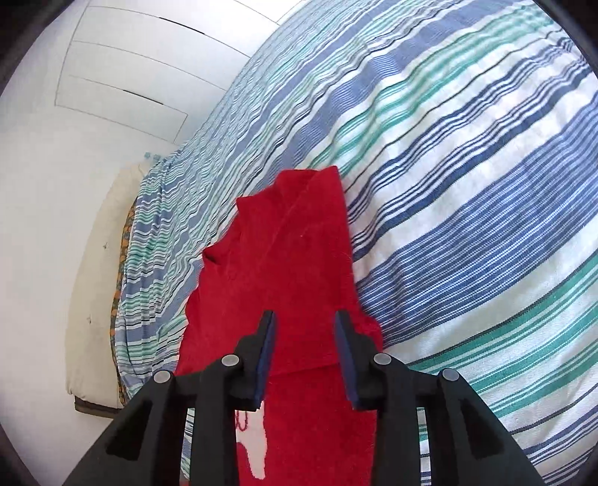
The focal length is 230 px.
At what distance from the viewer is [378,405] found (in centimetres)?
6.4

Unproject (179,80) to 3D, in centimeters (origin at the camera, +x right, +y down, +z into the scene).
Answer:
(-108.7, -156.0, 136.1)

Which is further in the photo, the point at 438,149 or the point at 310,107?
the point at 310,107

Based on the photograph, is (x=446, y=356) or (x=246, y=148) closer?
(x=446, y=356)

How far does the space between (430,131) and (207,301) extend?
1.138 feet

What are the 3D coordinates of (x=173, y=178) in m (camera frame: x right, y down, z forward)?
(-0.694, -0.424, 1.047)

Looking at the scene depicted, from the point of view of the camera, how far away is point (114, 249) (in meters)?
0.980

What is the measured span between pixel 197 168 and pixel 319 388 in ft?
2.997

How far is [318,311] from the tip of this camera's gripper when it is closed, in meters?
0.034

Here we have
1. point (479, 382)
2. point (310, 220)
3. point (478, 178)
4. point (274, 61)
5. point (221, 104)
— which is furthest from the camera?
point (221, 104)

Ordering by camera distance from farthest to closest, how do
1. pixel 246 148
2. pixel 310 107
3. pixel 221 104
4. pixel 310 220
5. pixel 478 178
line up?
pixel 221 104 > pixel 246 148 > pixel 310 107 > pixel 310 220 > pixel 478 178

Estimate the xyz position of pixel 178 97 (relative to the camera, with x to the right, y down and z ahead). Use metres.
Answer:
(-1.132, -1.473, 1.501)

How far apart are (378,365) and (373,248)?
8.3 centimetres

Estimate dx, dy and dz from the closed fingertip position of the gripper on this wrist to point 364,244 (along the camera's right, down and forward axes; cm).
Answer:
(4.0, -4.5, 1.8)

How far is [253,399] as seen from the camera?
6.5 cm

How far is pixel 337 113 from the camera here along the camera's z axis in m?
0.201

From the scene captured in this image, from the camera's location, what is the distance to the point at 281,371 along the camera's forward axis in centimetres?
17.3

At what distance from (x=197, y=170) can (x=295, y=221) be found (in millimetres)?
807

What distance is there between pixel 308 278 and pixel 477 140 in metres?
0.153

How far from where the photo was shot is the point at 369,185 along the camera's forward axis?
0.152 m

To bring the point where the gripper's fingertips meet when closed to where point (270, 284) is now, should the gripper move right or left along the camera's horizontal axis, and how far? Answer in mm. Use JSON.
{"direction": "left", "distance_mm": 29}

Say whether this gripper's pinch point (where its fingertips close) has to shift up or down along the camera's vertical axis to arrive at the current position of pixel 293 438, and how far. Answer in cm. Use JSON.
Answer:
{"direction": "down", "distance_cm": 11.2}

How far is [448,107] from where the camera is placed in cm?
11.1

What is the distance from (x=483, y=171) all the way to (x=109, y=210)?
1.664 metres

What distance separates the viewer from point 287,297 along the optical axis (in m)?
0.183

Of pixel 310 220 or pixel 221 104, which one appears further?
pixel 221 104

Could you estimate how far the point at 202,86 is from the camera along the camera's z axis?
1.487 metres
